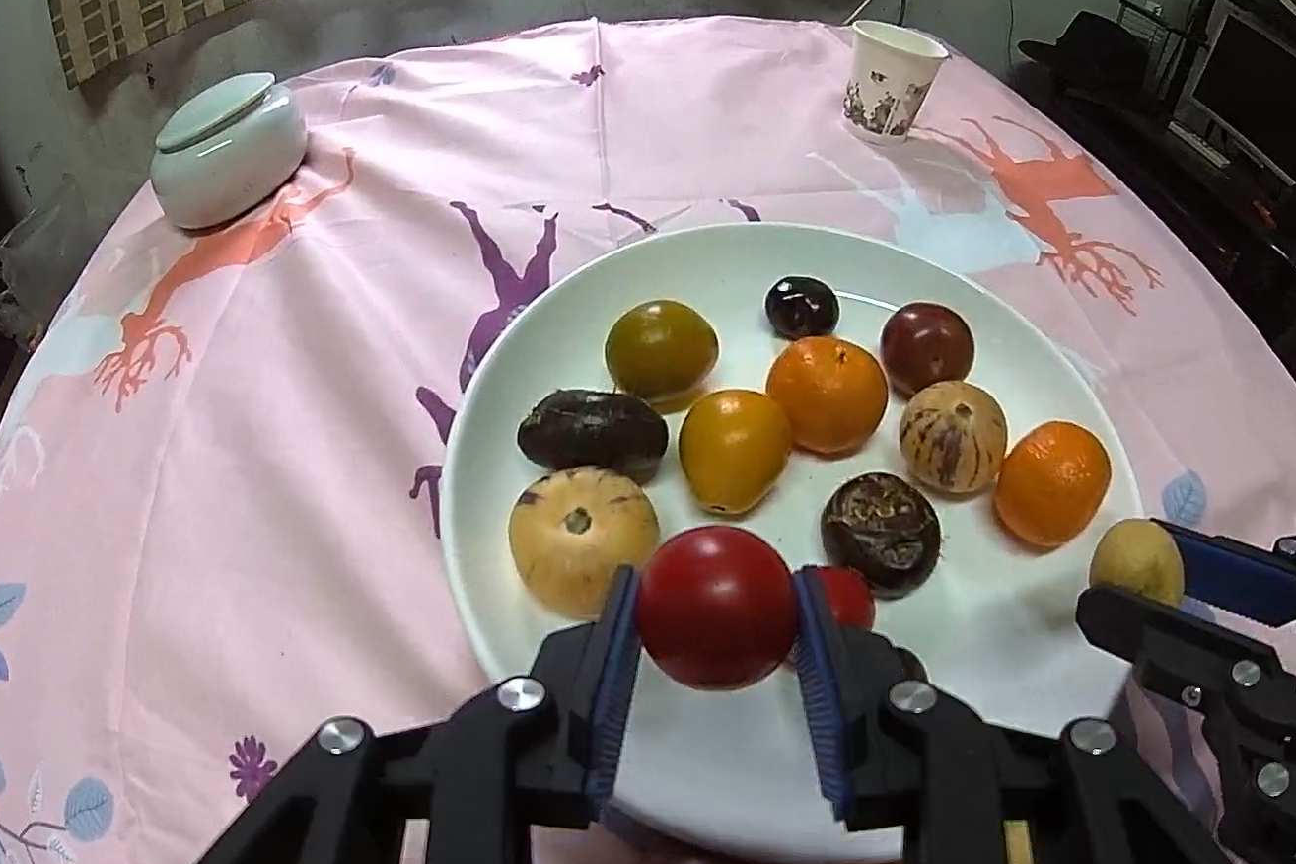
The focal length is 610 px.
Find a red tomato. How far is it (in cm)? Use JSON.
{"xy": [717, 617], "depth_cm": 10.2}
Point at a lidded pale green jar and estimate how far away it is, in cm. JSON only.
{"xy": [226, 152], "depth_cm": 28.9}
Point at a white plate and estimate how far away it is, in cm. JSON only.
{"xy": [1001, 640], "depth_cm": 18.9}
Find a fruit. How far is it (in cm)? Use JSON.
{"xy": [1134, 556], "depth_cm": 11.7}
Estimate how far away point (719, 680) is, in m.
0.107
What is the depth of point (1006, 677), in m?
0.179
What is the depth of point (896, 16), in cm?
95.5
